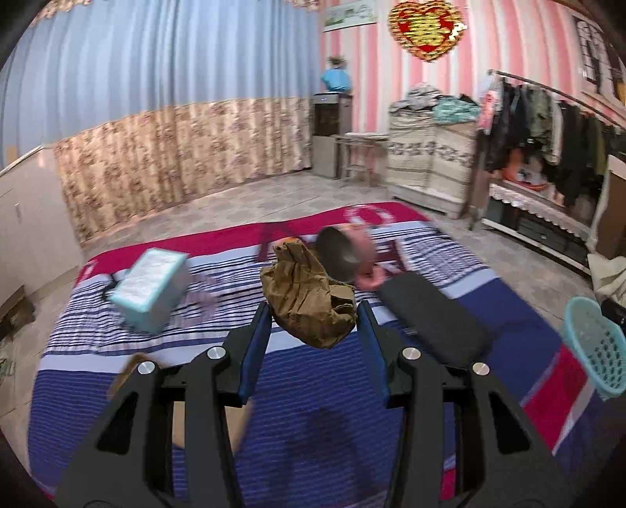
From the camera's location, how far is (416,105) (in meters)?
1.568

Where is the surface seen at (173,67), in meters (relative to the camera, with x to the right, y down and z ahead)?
(-1.220, -1.592, 1.394)

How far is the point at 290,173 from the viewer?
2.886m

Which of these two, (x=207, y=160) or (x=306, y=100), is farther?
(x=306, y=100)

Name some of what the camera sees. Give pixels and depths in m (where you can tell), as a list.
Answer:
- crumpled brown paper bag [308,296]: 0.111 m
- clothes rack [548,129]
- striped bed [333,410]: 0.176 m
- flat black case [434,320]: 0.244 m
- teal box [150,289]: 0.234 m

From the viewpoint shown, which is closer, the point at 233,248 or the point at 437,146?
the point at 233,248

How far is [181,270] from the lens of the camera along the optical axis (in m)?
0.282

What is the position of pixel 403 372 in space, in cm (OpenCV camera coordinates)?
(3.0, 4.1, 6.8)

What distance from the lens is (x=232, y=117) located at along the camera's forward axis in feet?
6.840

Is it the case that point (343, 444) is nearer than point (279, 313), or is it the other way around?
point (279, 313)

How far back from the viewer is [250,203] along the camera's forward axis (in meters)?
2.052

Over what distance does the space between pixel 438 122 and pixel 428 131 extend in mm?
135

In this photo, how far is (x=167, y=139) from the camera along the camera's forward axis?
67.14 inches

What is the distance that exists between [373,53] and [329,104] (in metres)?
0.835

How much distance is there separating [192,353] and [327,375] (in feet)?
0.470

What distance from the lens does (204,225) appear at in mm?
1668

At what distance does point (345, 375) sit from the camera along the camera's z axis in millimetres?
208

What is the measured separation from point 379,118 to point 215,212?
1.969m
